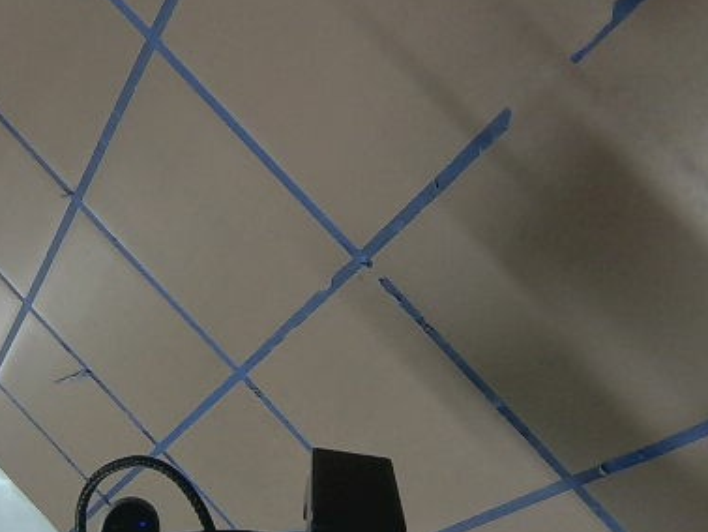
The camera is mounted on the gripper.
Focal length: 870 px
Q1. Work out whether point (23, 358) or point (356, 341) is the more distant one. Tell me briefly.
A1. Probably point (23, 358).

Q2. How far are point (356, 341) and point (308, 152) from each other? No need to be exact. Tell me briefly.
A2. It's about 17 cm.

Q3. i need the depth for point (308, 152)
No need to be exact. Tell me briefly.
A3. Point (308, 152) sits about 66 cm away.

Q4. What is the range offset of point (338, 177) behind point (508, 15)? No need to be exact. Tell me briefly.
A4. 14 cm farther.

